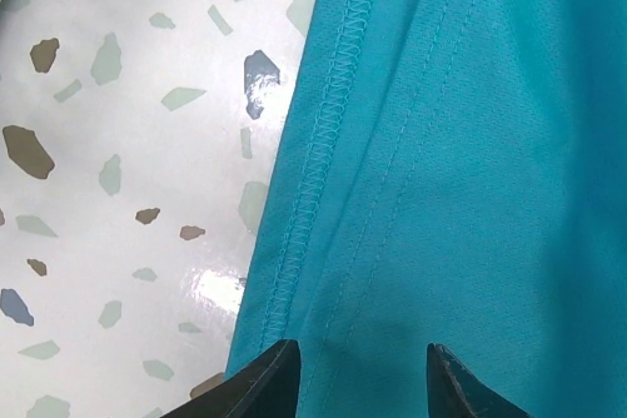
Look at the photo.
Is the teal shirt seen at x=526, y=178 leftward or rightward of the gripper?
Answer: right
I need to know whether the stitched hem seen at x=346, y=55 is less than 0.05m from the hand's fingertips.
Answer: no
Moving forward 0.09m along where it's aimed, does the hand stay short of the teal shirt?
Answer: no
